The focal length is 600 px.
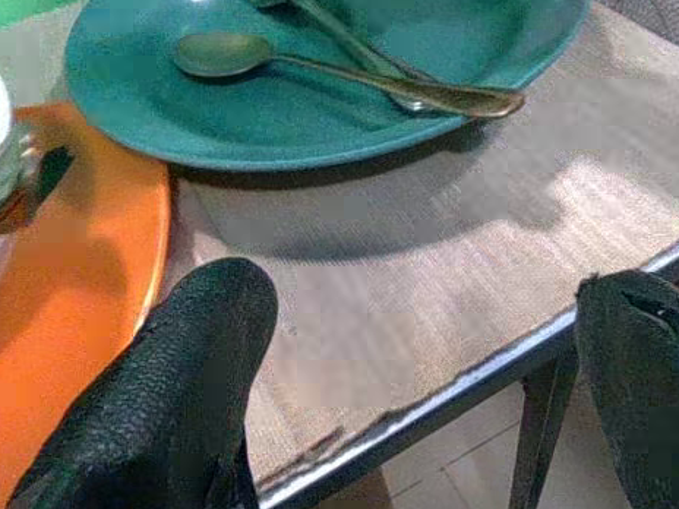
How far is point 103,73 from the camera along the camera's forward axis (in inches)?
9.65

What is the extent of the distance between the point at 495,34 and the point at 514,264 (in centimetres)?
11.6

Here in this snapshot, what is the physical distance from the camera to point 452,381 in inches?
6.53

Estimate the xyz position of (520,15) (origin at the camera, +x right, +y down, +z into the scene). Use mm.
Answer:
(76, -101, 243)

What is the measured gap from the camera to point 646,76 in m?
0.225

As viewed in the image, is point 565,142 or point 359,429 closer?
point 359,429

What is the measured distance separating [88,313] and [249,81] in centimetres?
12.1

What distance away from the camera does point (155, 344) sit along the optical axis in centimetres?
7.2

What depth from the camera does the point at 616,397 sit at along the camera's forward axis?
84mm

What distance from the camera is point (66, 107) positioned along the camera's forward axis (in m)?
0.249

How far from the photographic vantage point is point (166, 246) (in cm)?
19.7

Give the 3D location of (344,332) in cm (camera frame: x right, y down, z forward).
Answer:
(0.2, 2.4, 18.1)

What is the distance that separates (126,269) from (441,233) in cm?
10.3

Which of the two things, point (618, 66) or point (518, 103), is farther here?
point (618, 66)

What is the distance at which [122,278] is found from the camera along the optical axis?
19.3cm

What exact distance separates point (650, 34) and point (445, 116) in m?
0.122

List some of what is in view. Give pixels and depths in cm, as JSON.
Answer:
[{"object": "orange plate", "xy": [29, 332], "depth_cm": 19.7}]
